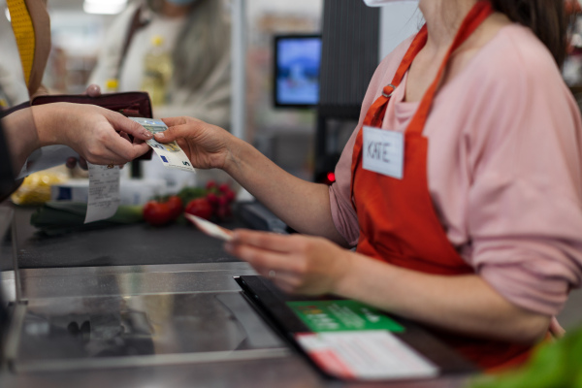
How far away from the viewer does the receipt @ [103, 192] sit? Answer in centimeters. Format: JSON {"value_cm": 146.6}
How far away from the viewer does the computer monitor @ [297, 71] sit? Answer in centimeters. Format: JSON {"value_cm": 274.1}
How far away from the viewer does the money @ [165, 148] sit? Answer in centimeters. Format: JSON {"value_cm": 128.7}
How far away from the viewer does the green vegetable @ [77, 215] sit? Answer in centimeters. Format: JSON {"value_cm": 154.7}
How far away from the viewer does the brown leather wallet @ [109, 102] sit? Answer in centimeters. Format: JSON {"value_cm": 141.4}
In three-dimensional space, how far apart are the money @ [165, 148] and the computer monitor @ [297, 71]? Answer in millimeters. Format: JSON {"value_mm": 1500}
